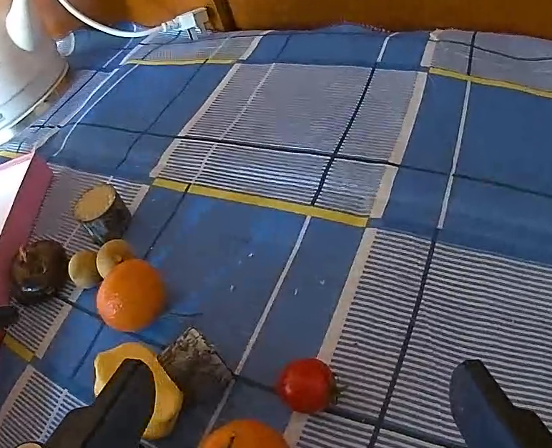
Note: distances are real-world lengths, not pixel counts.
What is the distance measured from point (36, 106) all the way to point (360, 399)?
1.538 feet

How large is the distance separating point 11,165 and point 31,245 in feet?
0.40

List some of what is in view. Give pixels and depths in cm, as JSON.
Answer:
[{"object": "red tomato", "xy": [307, 386], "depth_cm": 18.0}]

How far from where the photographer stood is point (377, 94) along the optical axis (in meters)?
0.32

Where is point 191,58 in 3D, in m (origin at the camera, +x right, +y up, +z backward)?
(-0.088, 0.171, -0.427)

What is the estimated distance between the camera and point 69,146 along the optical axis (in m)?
0.38

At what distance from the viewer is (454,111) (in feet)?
0.95

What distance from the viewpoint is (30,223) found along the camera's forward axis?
1.050 feet

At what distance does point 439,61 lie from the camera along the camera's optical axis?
1.059ft

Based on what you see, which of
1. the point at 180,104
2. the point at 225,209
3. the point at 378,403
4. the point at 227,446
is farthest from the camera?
the point at 180,104

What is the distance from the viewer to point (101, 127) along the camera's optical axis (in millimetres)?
385

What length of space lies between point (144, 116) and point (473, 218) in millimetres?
291

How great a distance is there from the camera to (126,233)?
0.29 metres

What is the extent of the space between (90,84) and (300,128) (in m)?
0.30

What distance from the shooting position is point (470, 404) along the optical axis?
0.09m

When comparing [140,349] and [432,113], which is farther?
[432,113]

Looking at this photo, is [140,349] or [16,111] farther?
[16,111]

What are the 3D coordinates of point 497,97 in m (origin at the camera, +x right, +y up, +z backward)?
(0.162, 0.096, -0.287)
